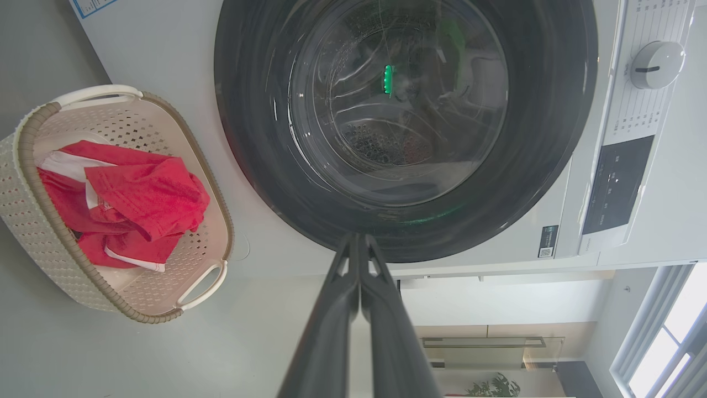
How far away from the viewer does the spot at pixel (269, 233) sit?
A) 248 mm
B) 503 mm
B
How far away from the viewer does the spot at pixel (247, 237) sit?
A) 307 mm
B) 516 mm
B
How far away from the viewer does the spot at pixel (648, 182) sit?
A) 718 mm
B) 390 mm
B
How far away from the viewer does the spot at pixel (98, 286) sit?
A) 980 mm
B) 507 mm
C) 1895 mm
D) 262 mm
D
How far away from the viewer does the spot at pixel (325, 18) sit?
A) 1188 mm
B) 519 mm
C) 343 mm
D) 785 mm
C
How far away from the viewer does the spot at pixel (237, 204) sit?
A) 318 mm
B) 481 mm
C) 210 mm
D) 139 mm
B
